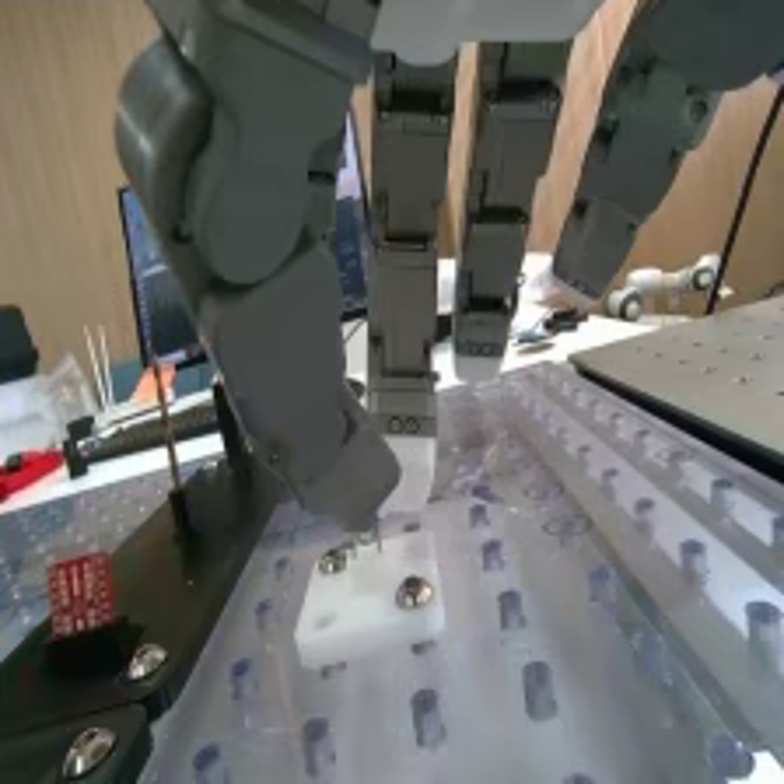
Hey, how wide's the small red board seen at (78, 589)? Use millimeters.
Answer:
19 mm
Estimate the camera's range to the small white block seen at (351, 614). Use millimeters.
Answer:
127 mm
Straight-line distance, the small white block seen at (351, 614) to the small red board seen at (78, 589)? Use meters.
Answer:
0.085 m
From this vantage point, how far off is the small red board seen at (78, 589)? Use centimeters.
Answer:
14.3 cm
